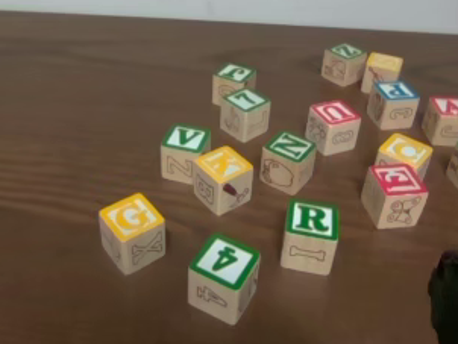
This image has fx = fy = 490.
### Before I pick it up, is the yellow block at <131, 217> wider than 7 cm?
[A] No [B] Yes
A

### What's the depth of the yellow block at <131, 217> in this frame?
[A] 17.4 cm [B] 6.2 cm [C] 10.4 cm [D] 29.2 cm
D

